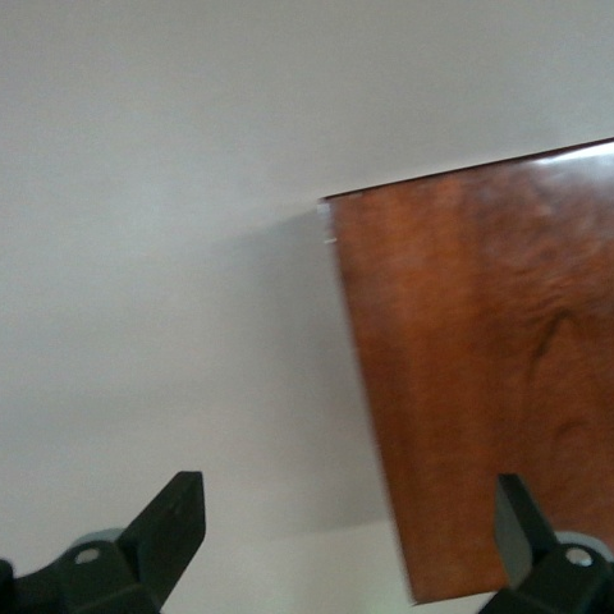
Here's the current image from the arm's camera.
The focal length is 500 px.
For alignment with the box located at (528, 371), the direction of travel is right.
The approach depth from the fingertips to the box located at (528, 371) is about twenty-one centimetres.
